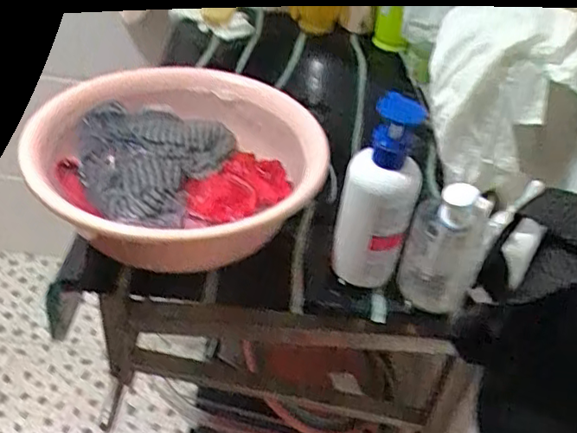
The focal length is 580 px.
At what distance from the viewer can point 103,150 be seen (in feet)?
2.030

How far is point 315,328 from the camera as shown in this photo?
697 millimetres

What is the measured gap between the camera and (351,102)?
3.048 feet

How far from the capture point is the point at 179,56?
1000 millimetres

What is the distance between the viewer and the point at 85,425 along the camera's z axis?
128.2 cm

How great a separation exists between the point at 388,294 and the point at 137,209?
27.6 cm

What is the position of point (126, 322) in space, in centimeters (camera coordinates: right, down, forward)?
(-19.4, 12.7, 69.6)

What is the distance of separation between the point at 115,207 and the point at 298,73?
568 millimetres

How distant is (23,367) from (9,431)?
0.153 meters

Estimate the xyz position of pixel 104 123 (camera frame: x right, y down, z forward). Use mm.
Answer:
(-206, -104, 648)

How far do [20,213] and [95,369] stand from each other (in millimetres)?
537

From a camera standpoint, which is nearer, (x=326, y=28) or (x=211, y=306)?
(x=211, y=306)

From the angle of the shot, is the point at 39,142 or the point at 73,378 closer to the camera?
the point at 39,142

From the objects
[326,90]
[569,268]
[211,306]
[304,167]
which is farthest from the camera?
[326,90]

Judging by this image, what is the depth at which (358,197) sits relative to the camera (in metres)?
0.563

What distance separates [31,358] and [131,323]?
83.3 cm

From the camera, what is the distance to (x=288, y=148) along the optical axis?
2.147ft

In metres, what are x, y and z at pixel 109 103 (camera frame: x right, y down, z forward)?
(-0.210, -0.132, 0.680)

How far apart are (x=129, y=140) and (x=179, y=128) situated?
63mm

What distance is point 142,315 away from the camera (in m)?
0.694

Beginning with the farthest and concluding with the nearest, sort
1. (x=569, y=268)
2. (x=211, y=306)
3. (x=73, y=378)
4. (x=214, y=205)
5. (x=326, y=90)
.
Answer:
(x=73, y=378), (x=326, y=90), (x=211, y=306), (x=214, y=205), (x=569, y=268)

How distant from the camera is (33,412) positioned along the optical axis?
4.247 feet

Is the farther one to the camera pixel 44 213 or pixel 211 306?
pixel 44 213
